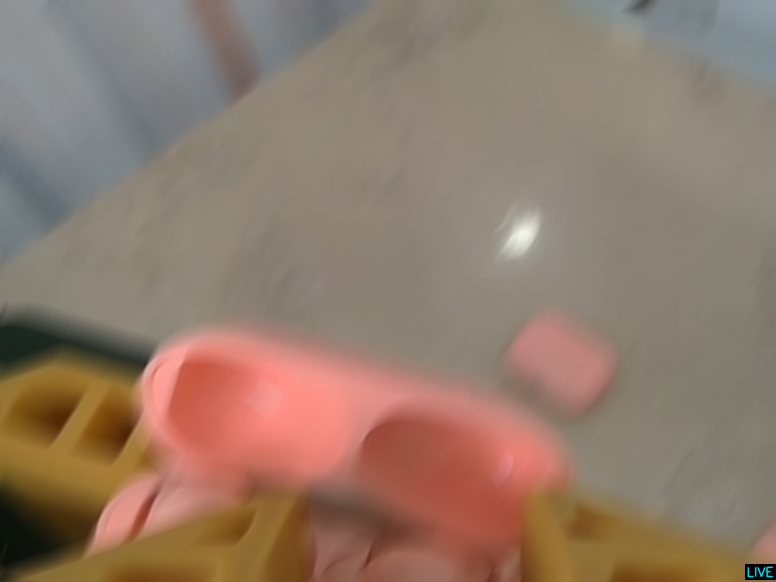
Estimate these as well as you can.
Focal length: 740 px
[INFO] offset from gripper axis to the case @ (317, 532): 1.3 centimetres to the left, 0.5 centimetres down
